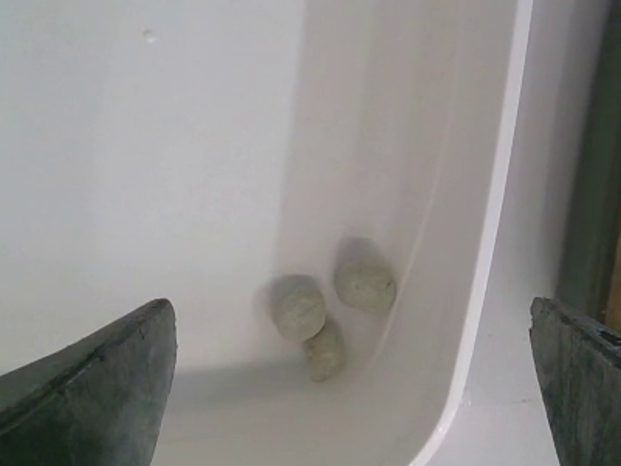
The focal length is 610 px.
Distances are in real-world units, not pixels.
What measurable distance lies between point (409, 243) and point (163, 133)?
5.86 inches

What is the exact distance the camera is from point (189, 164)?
335mm

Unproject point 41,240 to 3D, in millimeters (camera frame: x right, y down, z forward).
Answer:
(-139, 4, 323)

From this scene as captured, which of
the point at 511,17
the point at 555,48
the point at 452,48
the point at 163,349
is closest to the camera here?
the point at 163,349

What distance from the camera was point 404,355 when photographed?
0.339 metres

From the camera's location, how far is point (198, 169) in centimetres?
33.7

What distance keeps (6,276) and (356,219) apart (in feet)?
0.627

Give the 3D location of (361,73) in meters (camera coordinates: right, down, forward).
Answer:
(0.030, -0.093, 0.351)

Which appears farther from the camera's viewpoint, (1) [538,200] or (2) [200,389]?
(1) [538,200]

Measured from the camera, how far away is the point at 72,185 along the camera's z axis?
0.322m

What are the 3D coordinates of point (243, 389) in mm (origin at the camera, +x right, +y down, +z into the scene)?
(-39, 93, 362)

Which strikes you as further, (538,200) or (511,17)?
(538,200)

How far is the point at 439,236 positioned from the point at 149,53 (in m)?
0.180

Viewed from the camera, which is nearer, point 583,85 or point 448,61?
point 448,61

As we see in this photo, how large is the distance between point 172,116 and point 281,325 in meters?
0.131

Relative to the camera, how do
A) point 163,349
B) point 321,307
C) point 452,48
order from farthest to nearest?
point 321,307, point 452,48, point 163,349

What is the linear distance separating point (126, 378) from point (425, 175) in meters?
0.246

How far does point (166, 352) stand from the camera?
146 millimetres

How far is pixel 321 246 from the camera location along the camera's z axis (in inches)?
14.26

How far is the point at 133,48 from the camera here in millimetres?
319

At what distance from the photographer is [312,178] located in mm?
354

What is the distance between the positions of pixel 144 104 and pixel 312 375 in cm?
18.0

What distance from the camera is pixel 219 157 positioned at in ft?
1.110
